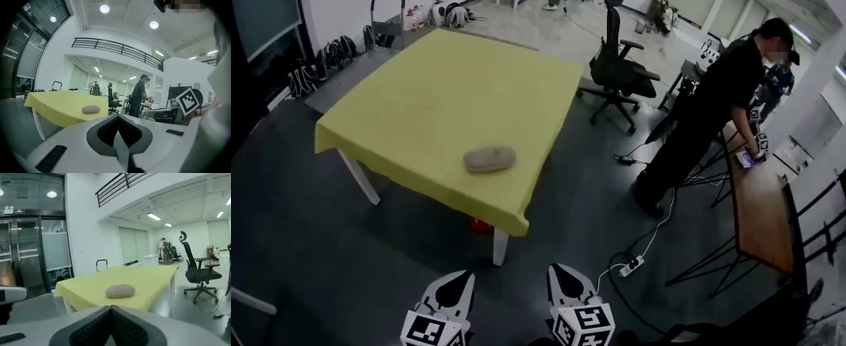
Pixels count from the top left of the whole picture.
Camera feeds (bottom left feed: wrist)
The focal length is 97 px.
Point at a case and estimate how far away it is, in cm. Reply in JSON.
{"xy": [120, 291], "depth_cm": 51.8}
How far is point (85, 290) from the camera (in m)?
0.695
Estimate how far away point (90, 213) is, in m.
3.717
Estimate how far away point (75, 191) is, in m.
3.239
